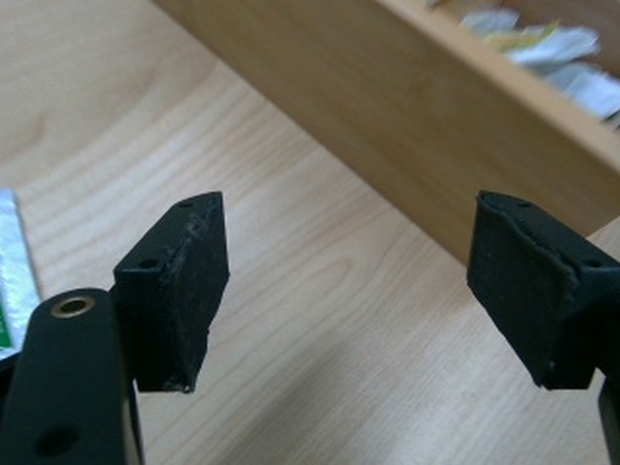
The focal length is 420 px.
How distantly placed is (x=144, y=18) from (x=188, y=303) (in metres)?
0.195

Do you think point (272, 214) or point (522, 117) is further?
point (272, 214)

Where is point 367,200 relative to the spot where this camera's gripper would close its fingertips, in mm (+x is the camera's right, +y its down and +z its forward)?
(11, -16, 67)

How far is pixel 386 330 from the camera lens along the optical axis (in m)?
0.153

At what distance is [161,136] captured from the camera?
0.179 meters

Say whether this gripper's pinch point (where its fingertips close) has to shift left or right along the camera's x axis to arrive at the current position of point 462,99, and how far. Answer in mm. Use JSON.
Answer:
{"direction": "right", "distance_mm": 33}

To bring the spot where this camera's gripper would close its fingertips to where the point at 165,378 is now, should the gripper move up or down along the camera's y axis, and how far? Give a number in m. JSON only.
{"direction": "down", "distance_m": 0.022}

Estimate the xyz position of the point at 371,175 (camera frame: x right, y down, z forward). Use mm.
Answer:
(26, -24, 177)

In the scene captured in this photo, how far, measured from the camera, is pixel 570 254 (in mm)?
62

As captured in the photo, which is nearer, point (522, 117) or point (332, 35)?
point (522, 117)

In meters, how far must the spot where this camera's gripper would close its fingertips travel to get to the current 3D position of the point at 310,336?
0.052

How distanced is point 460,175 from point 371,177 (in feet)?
0.143

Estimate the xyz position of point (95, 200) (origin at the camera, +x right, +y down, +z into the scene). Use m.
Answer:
(-0.081, -0.012, 0.161)

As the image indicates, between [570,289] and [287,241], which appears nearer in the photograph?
[570,289]

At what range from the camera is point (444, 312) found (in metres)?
0.160

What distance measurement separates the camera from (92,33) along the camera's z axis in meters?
0.203

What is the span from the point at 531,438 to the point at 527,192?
86mm

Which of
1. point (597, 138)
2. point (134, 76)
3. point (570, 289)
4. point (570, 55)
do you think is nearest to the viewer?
point (570, 289)

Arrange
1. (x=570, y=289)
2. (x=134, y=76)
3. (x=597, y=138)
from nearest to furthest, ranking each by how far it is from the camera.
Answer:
1. (x=570, y=289)
2. (x=597, y=138)
3. (x=134, y=76)

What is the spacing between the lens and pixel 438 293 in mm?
163

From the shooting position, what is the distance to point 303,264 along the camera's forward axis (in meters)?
0.161

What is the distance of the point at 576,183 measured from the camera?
11.6cm

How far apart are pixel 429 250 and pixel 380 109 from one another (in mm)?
60

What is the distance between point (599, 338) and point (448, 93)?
0.290 feet

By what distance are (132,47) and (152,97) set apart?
3.4cm

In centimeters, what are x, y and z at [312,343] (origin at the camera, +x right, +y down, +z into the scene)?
(0.1, 3.9, 14.7)

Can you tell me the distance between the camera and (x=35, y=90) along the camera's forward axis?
181 millimetres
